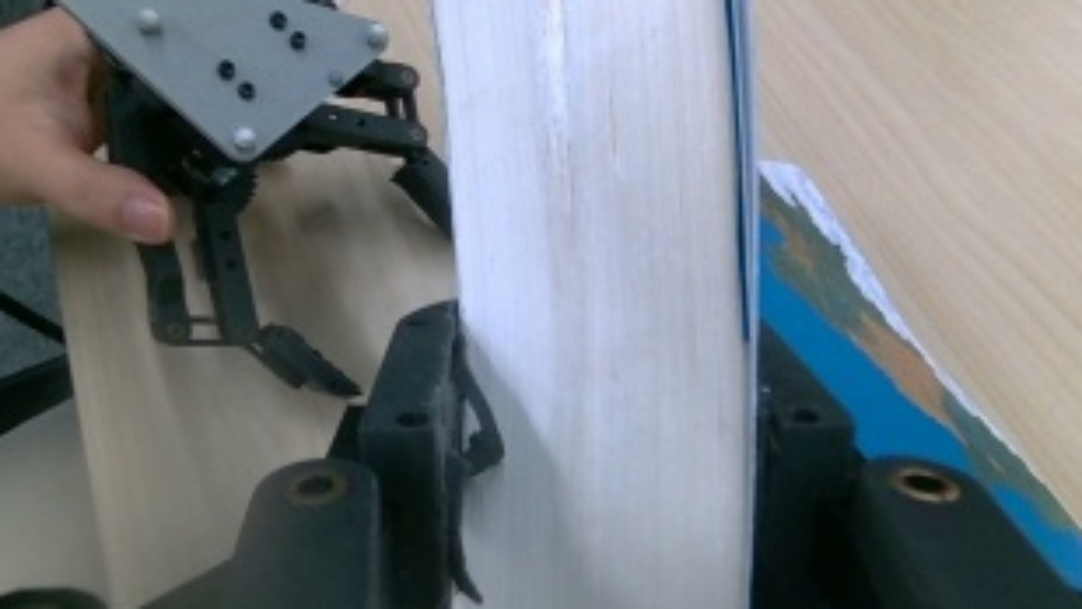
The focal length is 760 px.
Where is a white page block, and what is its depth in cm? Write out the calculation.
Location: (590, 337)
Edge pixels: (464, 323), (744, 312)
Size in the image = √((744 - 464)² + (323 - 312)²) = 280 px
Physical size ≈ 3.4 cm
Distance = focal length · physical size / size in the image = 760 · 3.4 / 280 = 9.2 cm
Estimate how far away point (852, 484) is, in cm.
7.6
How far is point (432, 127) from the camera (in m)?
0.357
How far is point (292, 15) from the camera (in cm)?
21.3
